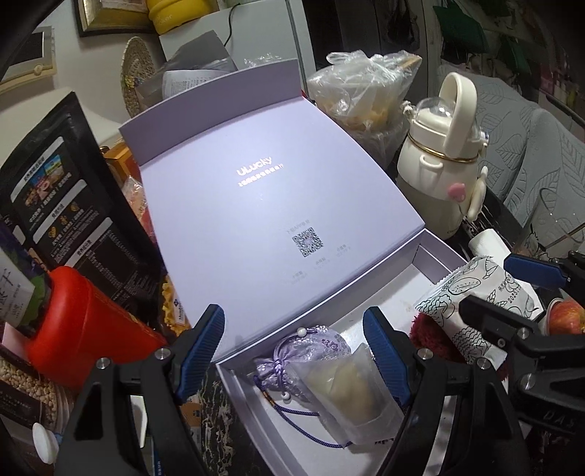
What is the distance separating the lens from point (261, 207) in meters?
0.186

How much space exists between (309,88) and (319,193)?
175mm

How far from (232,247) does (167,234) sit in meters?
0.062

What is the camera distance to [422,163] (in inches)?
6.82

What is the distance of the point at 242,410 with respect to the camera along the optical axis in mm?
124

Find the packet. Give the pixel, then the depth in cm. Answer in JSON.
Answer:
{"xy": [448, 301], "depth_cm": 12.2}

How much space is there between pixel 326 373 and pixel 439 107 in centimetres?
25.2

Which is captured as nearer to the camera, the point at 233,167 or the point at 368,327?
the point at 368,327

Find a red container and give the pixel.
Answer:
(84, 329)

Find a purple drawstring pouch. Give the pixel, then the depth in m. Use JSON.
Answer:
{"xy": [311, 347], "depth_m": 0.158}

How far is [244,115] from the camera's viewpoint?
0.226 meters

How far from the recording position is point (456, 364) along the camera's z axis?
0.209 feet

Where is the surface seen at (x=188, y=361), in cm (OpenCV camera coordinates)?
(-3.9, 4.2, 7.0)

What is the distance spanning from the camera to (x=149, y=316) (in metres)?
0.225

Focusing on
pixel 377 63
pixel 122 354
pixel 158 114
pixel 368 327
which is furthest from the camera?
pixel 377 63

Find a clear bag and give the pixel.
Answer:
(350, 388)

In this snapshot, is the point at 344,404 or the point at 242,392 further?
the point at 242,392

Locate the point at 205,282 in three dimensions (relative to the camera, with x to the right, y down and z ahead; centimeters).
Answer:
(-6.7, 2.7, 16.3)

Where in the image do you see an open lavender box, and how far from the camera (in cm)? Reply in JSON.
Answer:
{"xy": [431, 243], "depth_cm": 18.7}

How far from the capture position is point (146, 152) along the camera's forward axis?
19.4cm

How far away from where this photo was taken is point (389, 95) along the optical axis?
218mm

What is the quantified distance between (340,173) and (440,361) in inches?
7.04

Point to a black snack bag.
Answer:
[61,204]
